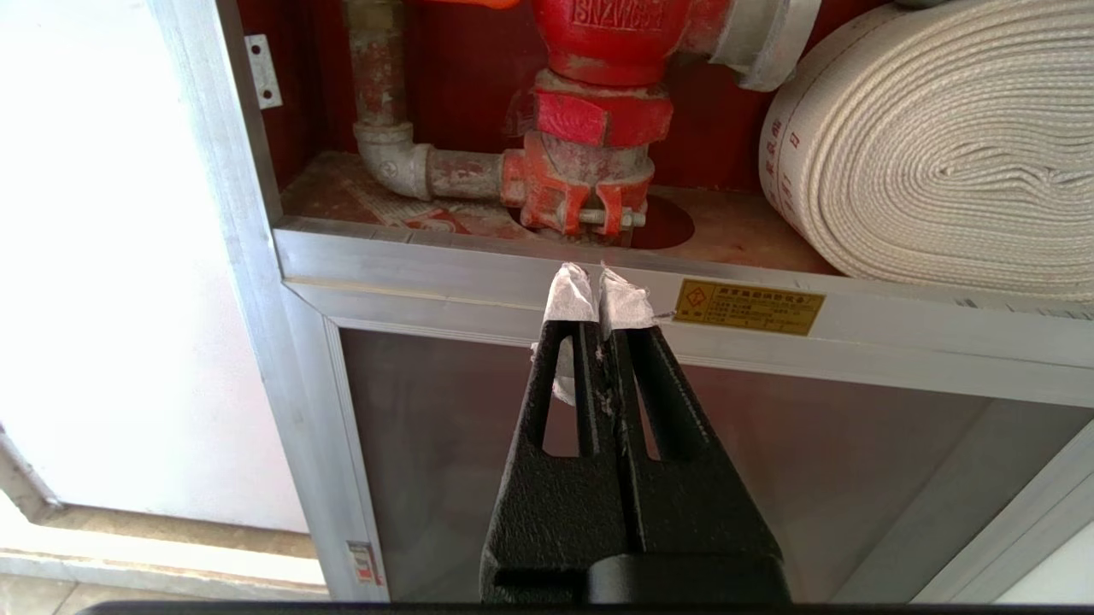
### Need the yellow label @ x=754, y=308's length. Tell me briefly.
8.8 cm.

